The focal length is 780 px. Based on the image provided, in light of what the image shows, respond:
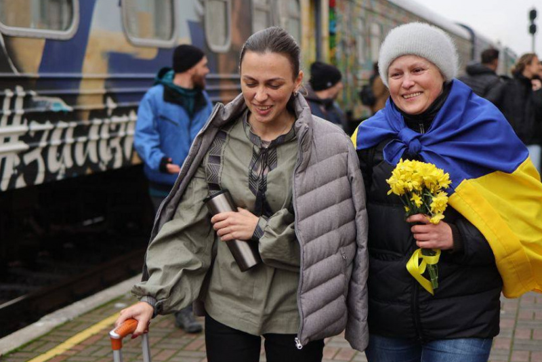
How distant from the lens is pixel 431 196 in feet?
7.49

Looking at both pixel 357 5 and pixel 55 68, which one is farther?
pixel 357 5

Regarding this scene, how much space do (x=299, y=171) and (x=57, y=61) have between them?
13.6 feet

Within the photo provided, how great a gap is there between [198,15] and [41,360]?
441 centimetres

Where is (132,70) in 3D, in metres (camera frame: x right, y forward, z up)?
(-1.25, 7.04, 0.99)

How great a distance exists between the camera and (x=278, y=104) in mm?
2451

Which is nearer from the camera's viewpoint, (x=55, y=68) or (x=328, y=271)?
(x=328, y=271)

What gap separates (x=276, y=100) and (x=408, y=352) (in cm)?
92

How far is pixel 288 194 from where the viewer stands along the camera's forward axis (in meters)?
2.47

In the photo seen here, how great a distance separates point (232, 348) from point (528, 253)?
0.97 m

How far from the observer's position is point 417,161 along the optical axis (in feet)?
7.63

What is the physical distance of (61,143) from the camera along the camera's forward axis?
6.08 m

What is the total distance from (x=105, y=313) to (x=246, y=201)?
141 inches

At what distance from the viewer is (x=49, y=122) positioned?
5.94m

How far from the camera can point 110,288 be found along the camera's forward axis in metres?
6.46

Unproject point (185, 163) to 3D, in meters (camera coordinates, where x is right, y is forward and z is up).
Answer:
(-0.29, 2.60, 0.06)

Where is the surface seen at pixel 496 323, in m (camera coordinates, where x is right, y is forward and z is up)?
(0.71, 2.47, -0.45)

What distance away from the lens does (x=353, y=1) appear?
44.8ft

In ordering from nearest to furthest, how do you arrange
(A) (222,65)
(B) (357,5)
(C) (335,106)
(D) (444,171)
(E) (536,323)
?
(D) (444,171)
(E) (536,323)
(C) (335,106)
(A) (222,65)
(B) (357,5)

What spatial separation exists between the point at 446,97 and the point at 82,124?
4444 mm

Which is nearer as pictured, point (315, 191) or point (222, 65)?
point (315, 191)

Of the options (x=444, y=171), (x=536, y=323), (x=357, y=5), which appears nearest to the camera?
(x=444, y=171)

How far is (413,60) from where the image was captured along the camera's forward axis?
7.95 ft
